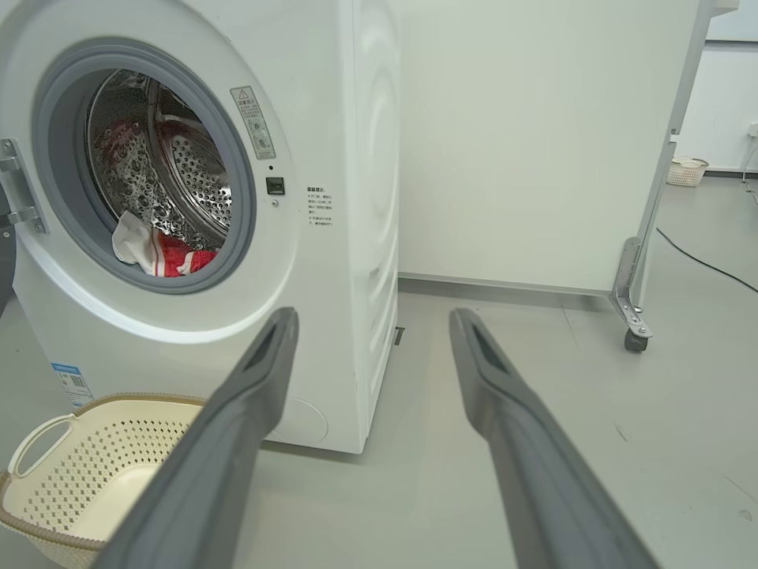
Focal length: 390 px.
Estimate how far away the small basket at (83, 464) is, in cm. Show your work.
Real span ~ 24.0 cm
Opposite edges: (30, 540), (134, 393)
Span in the image = sqrt((134 - 30)**2 + (540 - 393)**2) = 180 px
Depth = focal length * real span / span in the image = 390 * 24.0 / 180 = 52.0 cm
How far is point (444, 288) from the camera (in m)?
1.27
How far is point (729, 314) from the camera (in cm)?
109.1
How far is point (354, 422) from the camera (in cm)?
62.5
